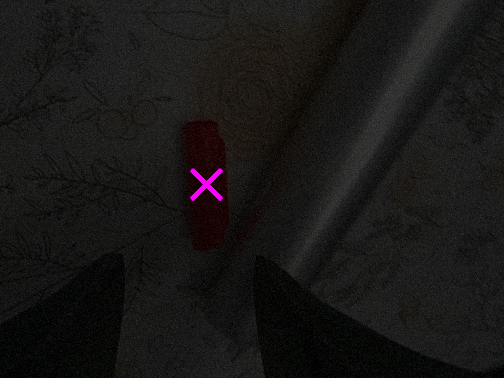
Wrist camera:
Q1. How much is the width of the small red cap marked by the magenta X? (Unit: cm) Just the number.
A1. 1.4

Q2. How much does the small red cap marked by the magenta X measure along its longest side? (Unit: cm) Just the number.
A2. 4.4

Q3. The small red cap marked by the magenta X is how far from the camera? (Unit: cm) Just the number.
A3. 16.2

